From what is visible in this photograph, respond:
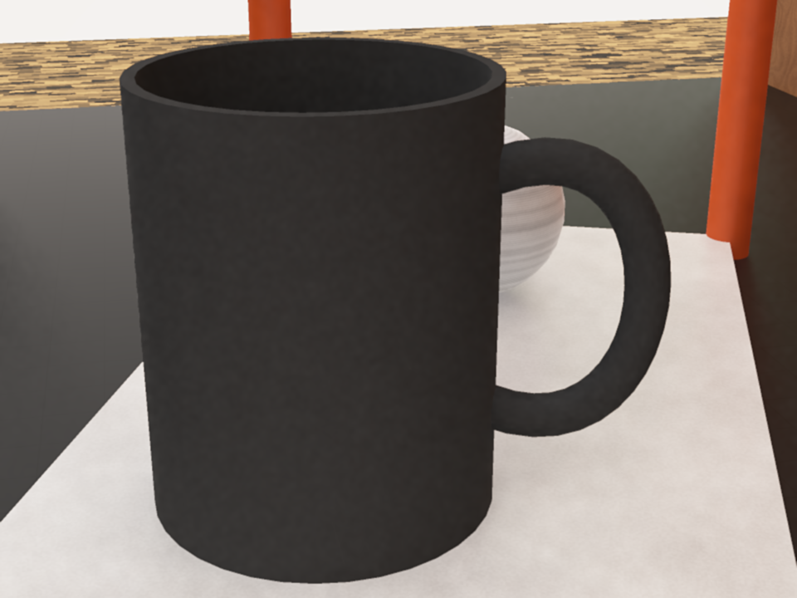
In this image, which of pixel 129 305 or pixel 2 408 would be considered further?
pixel 129 305

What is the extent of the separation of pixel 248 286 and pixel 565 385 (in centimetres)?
13.7

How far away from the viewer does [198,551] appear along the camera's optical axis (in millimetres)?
267

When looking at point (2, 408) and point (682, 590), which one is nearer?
point (682, 590)

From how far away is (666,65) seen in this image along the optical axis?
4397 millimetres

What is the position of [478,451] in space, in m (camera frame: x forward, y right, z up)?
(0.271, 0.018, -0.033)

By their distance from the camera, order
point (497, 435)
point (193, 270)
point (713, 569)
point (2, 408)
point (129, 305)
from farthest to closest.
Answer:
point (129, 305)
point (2, 408)
point (497, 435)
point (713, 569)
point (193, 270)

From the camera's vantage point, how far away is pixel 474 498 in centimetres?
27.4

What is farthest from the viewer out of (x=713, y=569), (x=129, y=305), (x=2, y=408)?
(x=129, y=305)

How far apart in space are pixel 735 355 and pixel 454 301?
14.8cm

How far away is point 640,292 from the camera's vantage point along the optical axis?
26.0cm

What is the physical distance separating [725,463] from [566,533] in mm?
54

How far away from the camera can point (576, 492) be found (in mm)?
294

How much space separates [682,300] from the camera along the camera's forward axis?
407 mm

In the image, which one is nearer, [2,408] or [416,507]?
[416,507]

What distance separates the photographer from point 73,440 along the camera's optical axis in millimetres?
317

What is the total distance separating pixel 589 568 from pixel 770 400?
11.4 cm

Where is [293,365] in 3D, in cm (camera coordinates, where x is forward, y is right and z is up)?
(24.1, -2.0, -1.3)

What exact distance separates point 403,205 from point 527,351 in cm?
14.5

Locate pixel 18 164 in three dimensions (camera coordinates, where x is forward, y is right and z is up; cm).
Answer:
(58.2, -17.9, 6.3)

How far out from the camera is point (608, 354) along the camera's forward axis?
270 millimetres

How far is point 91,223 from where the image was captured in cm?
50.1
